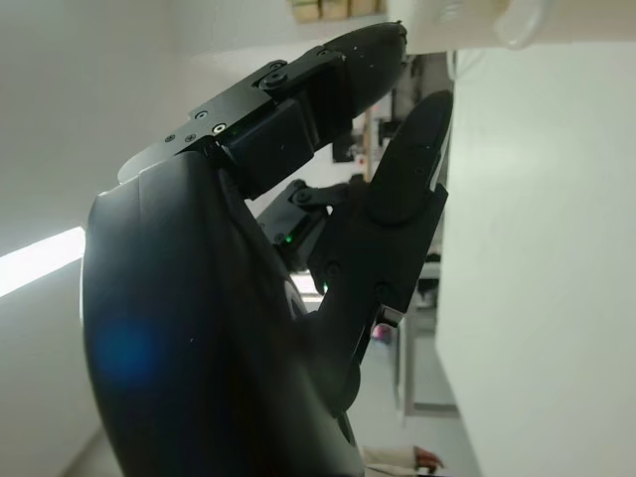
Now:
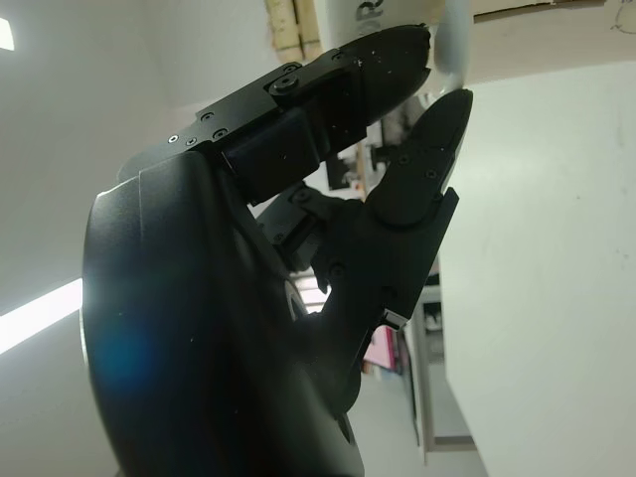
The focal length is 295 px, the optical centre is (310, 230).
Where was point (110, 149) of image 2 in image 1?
[113, 99]
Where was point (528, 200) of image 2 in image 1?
[550, 182]
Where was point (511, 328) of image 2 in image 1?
[510, 305]
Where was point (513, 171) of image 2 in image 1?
[539, 152]
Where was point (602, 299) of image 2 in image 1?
[610, 280]
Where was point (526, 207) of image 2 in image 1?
[546, 189]
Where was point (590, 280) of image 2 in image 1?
[601, 262]
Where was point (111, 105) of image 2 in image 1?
[115, 52]
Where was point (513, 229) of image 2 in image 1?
[529, 210]
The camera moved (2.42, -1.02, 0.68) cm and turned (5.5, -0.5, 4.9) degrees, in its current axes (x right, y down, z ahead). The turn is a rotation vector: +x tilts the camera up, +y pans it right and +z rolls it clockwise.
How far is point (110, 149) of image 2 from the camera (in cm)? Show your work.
In image 1: (113, 99)
Lens distortion: small
Without the rotation = (113, 99) rotated by (-5.5, 0.5, -4.9) degrees = (114, 148)
Disparity in x = 114 - 110 = 4 px, too small to triangulate
Estimated depth ~ 241.0 cm
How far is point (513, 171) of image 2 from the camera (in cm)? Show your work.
In image 1: (539, 152)
Lens distortion: small
Without the rotation = (539, 152) rotated by (-5.5, 0.5, -4.9) degrees = (532, 162)
Disparity in x = 532 - 513 = 19 px
Pixels from centre = 532 - 310 = 222 px
Depth = (focal length * move right - pixels from centre * move ahead) / disparity = (295 * 2.42 - 222 * 0.68) / 19 = (713.9 - 150.96) / 19 = 562.94 / 19 = 29.6 cm
